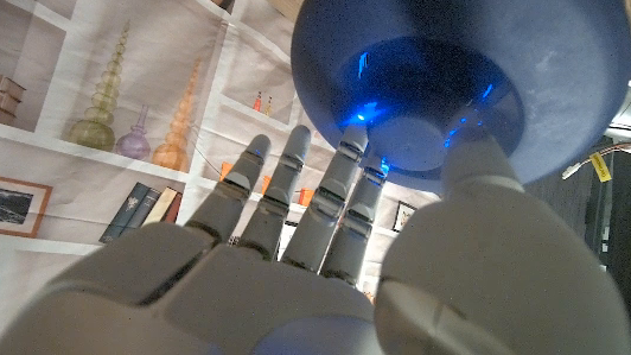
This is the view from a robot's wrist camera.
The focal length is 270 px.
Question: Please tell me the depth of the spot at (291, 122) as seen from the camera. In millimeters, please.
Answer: 637 mm

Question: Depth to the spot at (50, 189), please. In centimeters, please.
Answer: 39.9 cm

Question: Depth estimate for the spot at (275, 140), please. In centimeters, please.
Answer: 61.3 cm

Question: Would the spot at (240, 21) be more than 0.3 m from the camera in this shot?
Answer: yes

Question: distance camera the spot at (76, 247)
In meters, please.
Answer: 0.411 m

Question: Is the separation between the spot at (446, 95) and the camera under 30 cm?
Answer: yes

